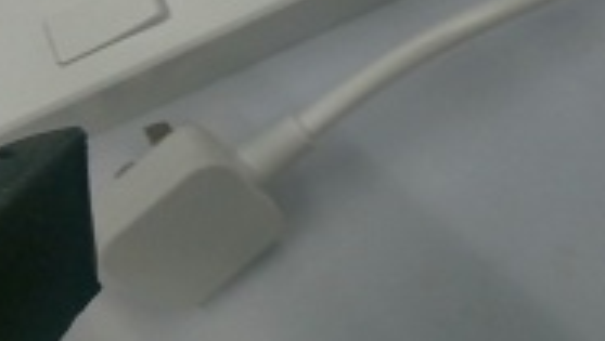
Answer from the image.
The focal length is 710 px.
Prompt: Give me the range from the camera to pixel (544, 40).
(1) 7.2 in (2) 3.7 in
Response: 1

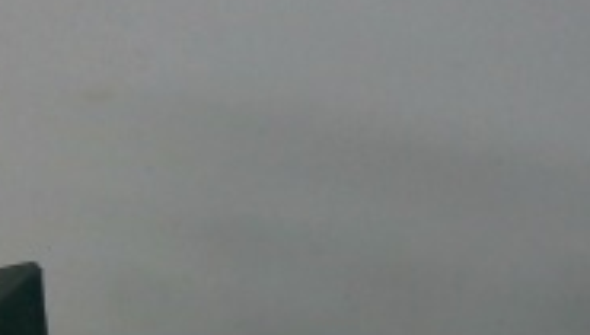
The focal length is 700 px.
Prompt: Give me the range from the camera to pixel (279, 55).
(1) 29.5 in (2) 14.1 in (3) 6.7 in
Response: 3

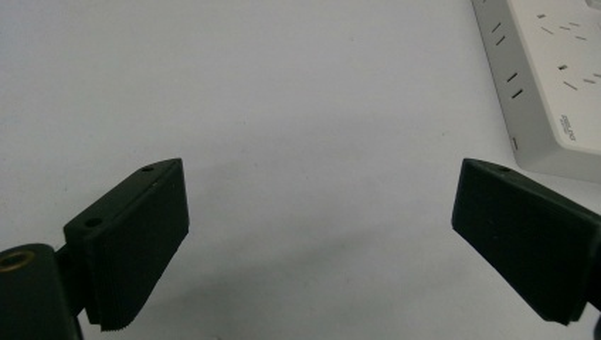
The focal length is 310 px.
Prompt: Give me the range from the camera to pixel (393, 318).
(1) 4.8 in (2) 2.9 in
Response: 1

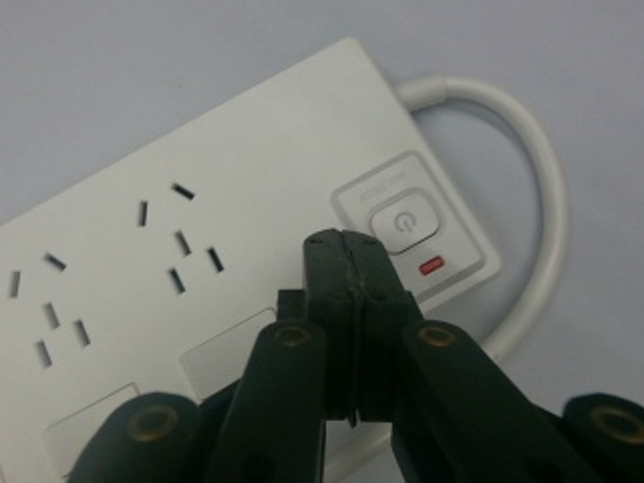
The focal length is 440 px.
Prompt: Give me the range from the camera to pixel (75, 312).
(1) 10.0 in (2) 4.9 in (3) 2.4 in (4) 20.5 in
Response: 2

